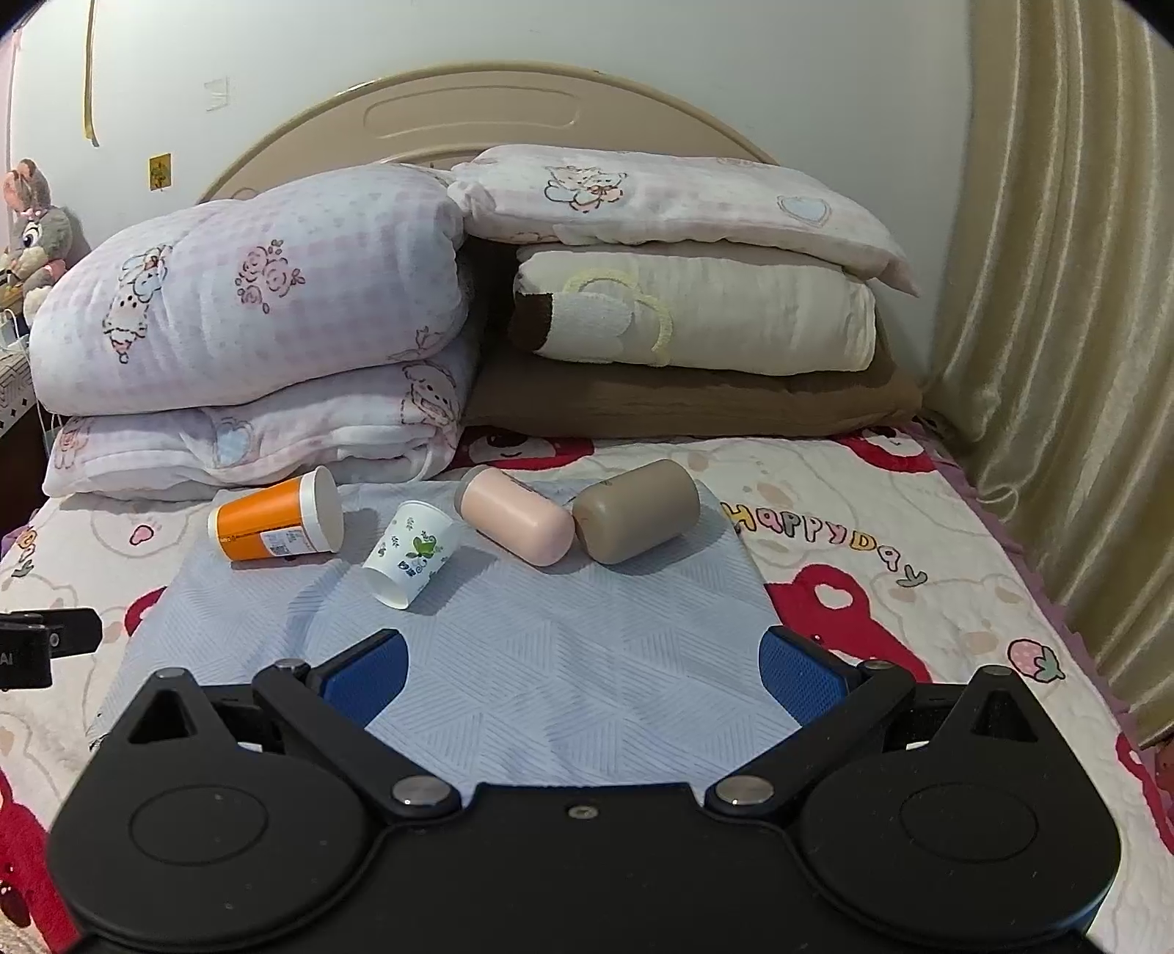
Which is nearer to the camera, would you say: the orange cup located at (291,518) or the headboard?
the orange cup
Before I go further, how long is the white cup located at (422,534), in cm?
roughly 10 cm
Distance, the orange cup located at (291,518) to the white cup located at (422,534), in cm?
roughly 14 cm
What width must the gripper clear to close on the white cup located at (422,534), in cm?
roughly 6 cm
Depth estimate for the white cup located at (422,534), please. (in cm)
roughly 45 cm
